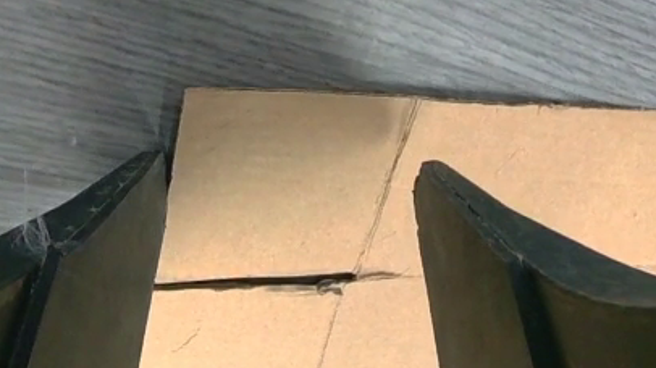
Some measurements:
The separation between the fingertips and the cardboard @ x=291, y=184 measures 14 mm.
